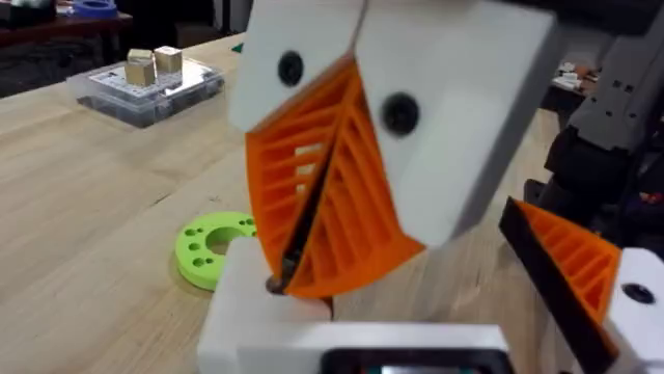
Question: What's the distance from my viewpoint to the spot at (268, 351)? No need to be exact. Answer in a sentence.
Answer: The distance from the camera to the spot at (268, 351) is 0.10 m.

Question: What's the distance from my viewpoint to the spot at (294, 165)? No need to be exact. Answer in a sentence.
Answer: The distance from the camera to the spot at (294, 165) is 0.15 m.

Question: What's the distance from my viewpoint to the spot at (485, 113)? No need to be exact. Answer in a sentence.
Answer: The distance from the camera to the spot at (485, 113) is 0.09 m.

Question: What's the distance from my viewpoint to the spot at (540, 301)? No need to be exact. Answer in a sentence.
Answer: The distance from the camera to the spot at (540, 301) is 0.36 m.

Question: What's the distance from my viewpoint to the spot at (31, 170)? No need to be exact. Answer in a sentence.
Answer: The distance from the camera to the spot at (31, 170) is 0.39 m.

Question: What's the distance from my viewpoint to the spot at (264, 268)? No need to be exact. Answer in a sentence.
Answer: The distance from the camera to the spot at (264, 268) is 0.13 m.

